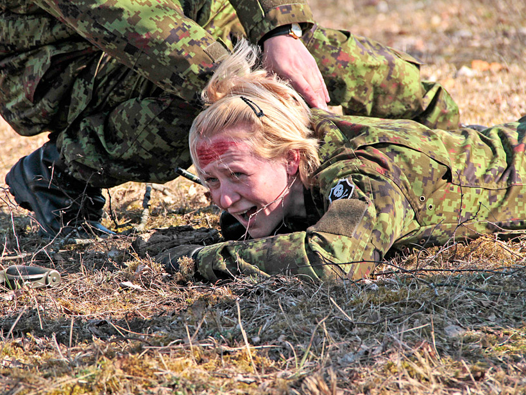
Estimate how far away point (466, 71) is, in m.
13.56
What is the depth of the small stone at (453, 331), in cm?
409.0
